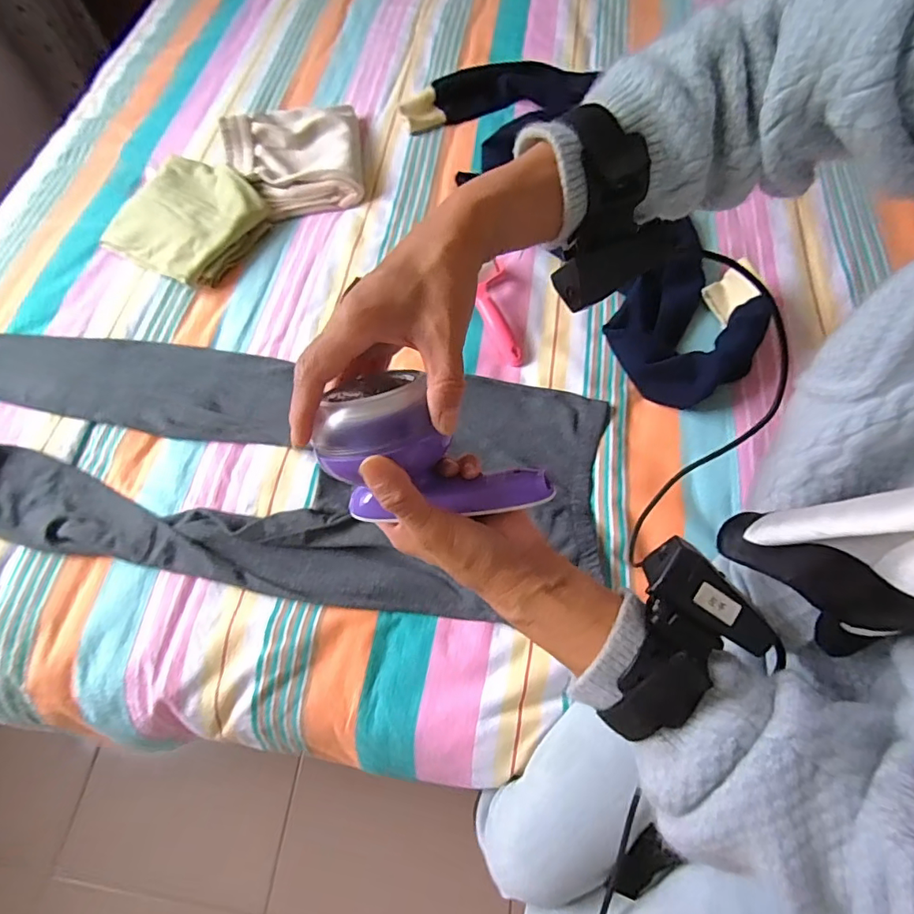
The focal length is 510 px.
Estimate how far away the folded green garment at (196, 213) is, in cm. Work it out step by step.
Opposite edges: (231, 168), (147, 269)
Real size ≈ 21.3 cm
Size in the image = √((231 − 147)² + (269 − 168)²) = 131 px
Depth = focal length × real size / size in the image = 510 × 21.3 / 131 = 82.9 cm
